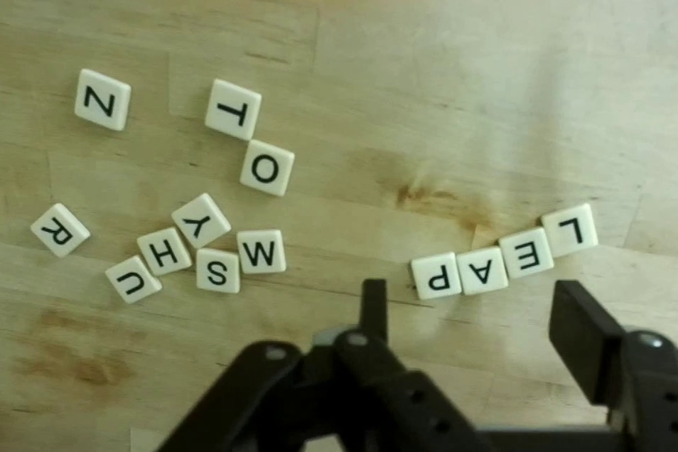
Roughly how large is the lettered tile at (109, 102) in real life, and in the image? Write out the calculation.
Physical span ~ 2.0 cm
Opposite edges: (77, 90), (128, 109)
Span in pixels = sqrt((128 - 77)**2 + (109 - 90)**2) = 54 px
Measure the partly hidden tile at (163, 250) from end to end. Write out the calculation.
Physical span ~ 1.9 cm
Opposite edges: (157, 231), (171, 271)
Span in pixels = sqrt((171 - 157)**2 + (271 - 231)**2) = 42 px
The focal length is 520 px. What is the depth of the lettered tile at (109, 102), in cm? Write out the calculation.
Depth = focal length * physical span / span in pixels = 520 * 2.0 / 54 = 19.3 cm
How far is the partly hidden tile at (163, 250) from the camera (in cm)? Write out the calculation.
Depth = focal length * physical span / span in pixels = 520 * 1.9 / 42 = 23.5 cm
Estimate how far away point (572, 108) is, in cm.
19.6
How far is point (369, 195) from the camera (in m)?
0.215
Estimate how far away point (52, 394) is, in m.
0.267
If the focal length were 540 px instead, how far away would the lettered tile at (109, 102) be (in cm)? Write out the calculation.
Depth = focal length * physical span / span in pixels = 540 * 2.0 / 54 = 20.0 cm
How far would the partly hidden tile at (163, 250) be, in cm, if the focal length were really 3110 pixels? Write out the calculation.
Depth = focal length * physical span / span in pixels = 3110 * 1.9 / 42 = 140.7 cm
